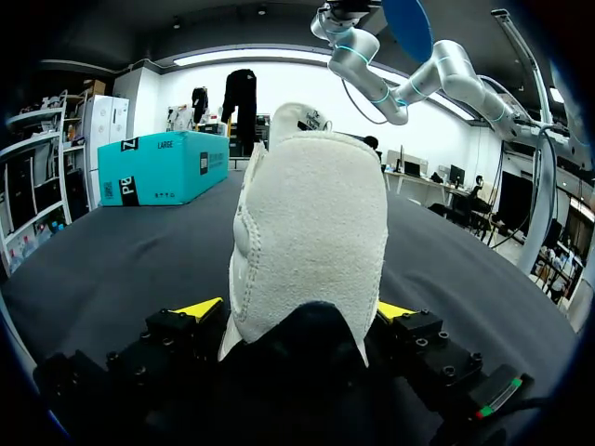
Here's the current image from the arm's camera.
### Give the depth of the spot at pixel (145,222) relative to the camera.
26 cm

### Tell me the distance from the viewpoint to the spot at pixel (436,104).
265 cm

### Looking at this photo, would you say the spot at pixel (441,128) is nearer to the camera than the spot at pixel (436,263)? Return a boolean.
false

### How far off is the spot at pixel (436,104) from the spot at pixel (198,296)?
468 cm

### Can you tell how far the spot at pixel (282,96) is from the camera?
268 cm

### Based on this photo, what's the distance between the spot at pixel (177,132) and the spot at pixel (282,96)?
308 cm

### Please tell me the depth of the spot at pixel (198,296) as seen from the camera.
14 cm

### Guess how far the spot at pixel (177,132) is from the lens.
30 cm

